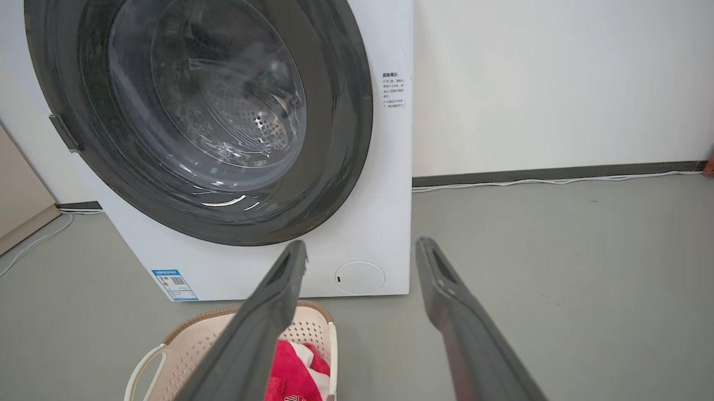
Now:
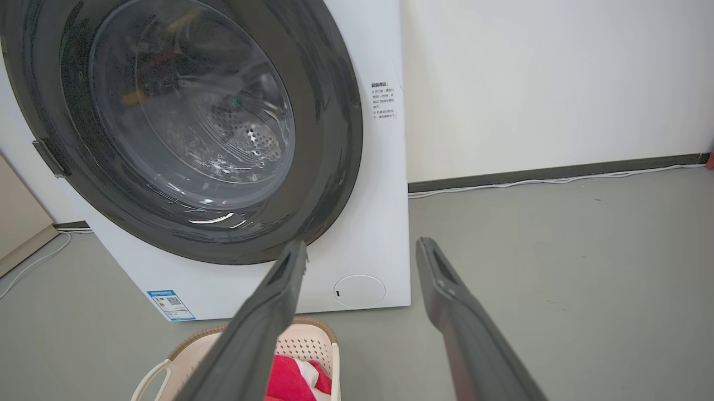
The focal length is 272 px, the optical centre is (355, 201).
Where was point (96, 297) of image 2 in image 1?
[98, 276]
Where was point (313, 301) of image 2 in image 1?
[314, 285]
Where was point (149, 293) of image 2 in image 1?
[154, 272]
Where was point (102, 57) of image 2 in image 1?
[121, 36]
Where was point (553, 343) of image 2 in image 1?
[544, 335]
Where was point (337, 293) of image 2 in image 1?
[338, 278]
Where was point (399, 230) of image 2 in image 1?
[401, 219]
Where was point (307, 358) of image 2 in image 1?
[301, 341]
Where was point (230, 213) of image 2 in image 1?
[241, 195]
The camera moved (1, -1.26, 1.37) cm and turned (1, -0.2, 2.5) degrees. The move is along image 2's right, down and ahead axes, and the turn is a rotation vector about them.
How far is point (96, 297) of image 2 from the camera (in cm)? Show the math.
Same point in image 1: (98, 276)
Lens distortion: too large to triangulate
Estimated depth ≈ 79.2 cm
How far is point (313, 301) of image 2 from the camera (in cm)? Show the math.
Same point in image 1: (314, 285)
Lens distortion: small
Corrected for the turn = (314, 285) rotated by (-1, 0.2, -2.5) degrees = (319, 292)
Parallax in y = 292 - 301 = -9 px, too small to triangulate
Estimated depth ≈ 58.9 cm
